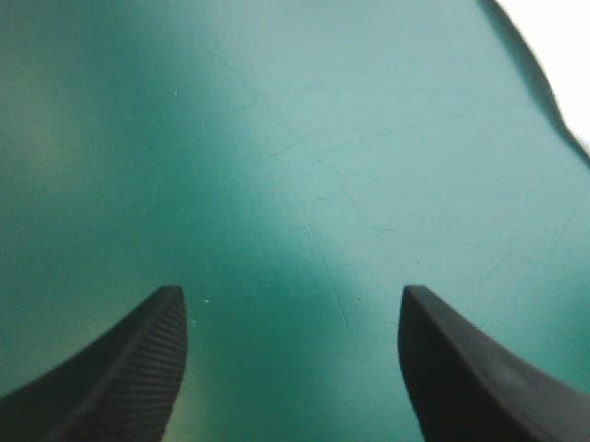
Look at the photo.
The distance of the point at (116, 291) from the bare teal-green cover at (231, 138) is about 116 mm.
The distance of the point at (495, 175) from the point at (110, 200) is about 235 mm.
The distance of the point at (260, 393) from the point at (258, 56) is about 206 mm.
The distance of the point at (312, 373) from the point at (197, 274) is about 88 mm.
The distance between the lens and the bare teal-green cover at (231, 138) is 286 mm.
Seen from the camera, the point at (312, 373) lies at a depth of 261 mm.
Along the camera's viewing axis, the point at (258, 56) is 296 mm out.
